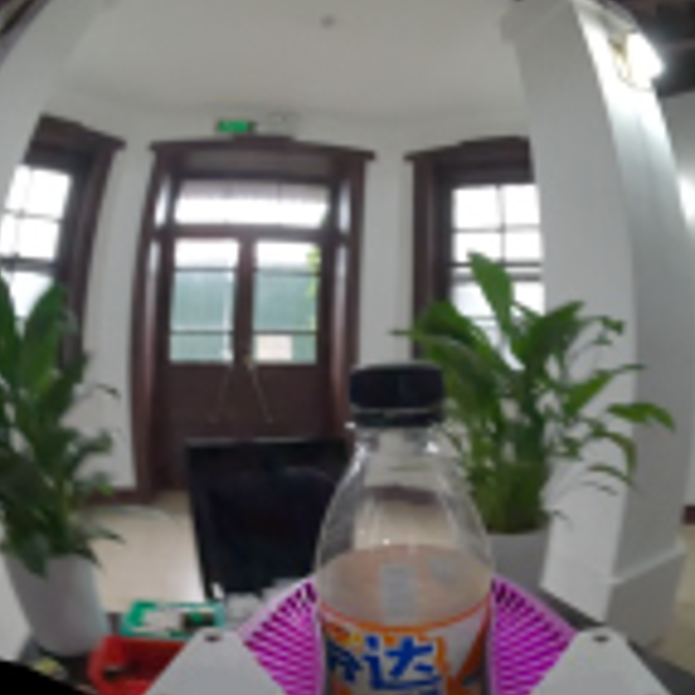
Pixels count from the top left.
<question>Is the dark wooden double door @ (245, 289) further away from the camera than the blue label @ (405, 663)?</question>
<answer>Yes.</answer>
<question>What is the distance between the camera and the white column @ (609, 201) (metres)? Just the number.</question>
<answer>1.142</answer>
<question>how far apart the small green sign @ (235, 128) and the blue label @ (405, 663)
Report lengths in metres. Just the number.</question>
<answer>3.951</answer>
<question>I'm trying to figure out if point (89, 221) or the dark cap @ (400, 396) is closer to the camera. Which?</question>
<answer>dark cap @ (400, 396)</answer>
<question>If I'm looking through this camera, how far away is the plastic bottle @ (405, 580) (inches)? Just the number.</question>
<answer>3.5</answer>
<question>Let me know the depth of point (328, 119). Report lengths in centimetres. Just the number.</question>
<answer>349.7</answer>
